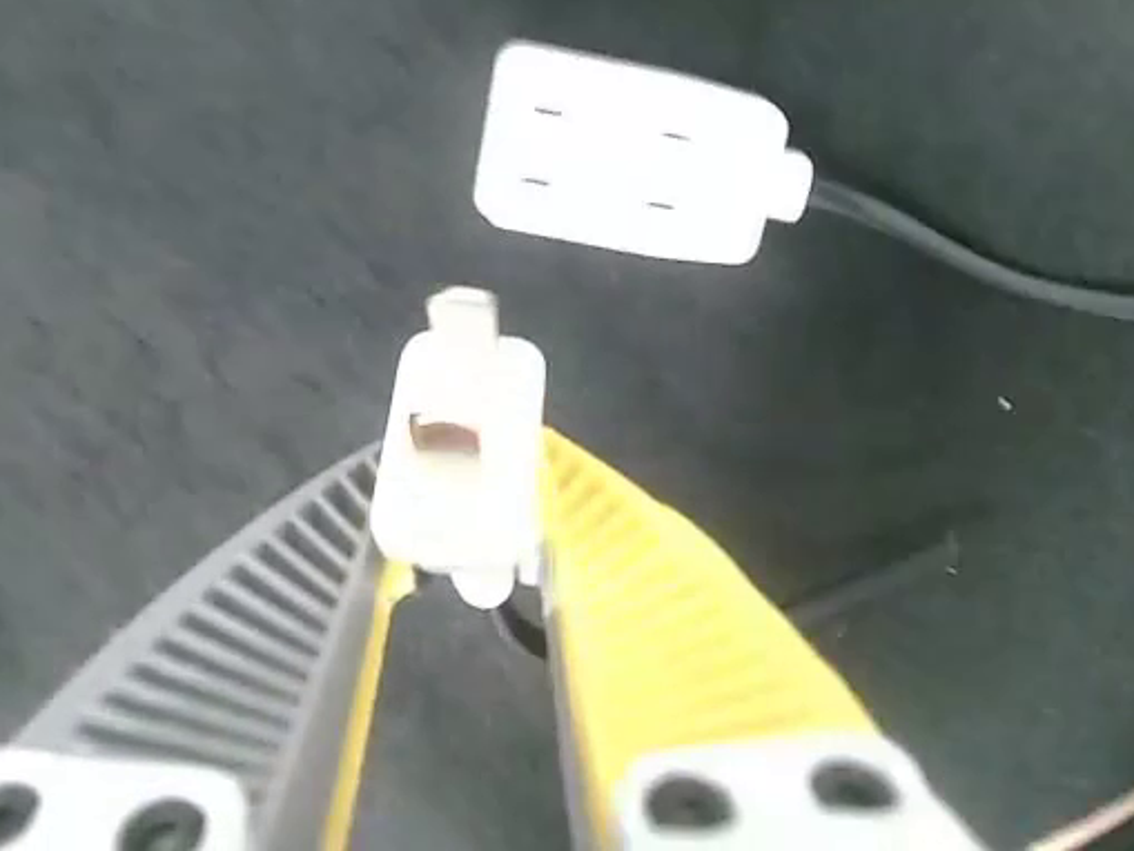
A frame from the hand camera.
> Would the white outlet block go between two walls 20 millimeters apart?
no
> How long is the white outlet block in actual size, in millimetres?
60 millimeters
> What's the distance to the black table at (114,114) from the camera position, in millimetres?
189 millimeters
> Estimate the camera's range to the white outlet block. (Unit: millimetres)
172 millimeters
